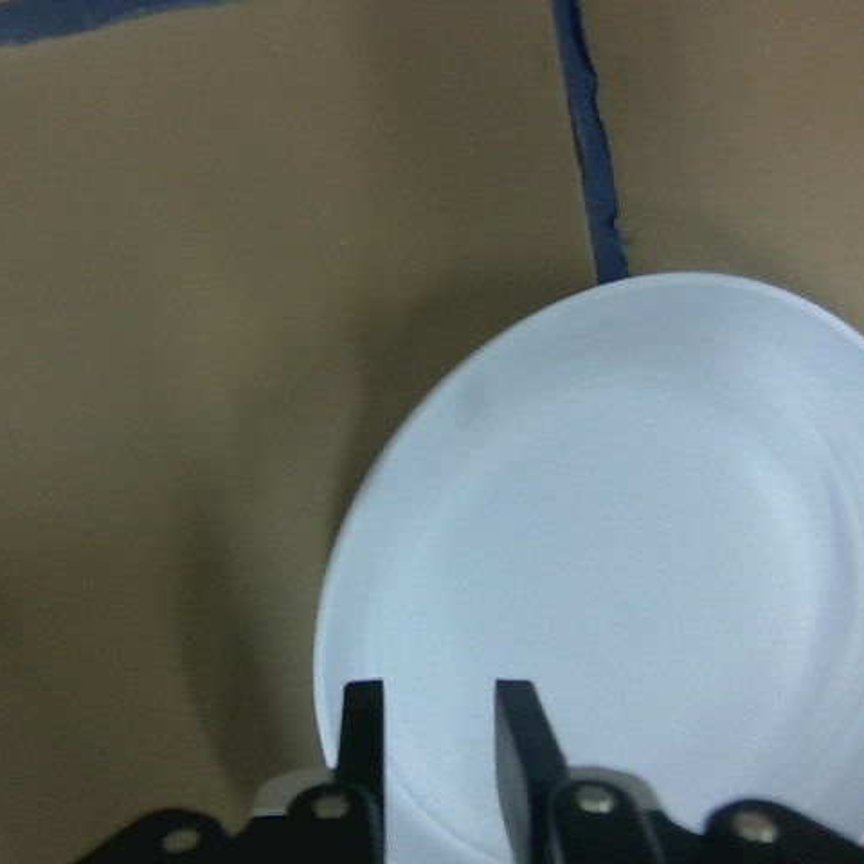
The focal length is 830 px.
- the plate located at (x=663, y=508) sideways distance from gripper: Right 7.5 cm
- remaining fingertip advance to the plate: 9.7 cm
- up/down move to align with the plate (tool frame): Up 2.4 cm
